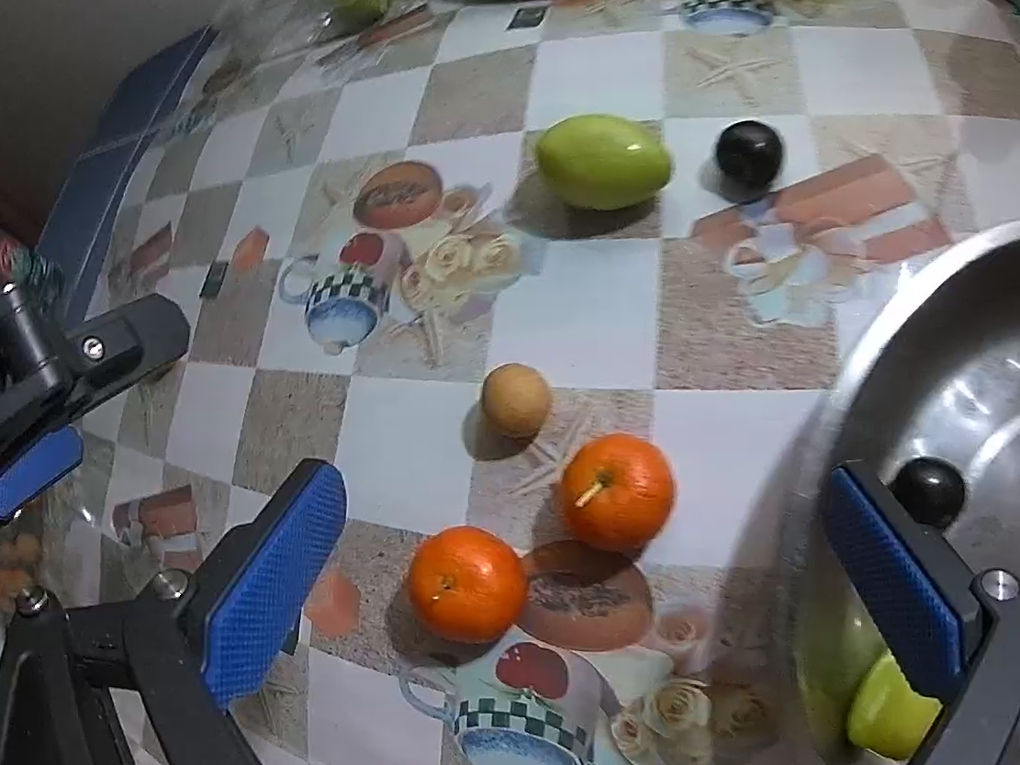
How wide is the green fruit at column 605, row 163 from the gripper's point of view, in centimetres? It measures about 5.1 cm.
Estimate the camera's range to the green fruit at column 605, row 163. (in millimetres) Looks like 208 mm.
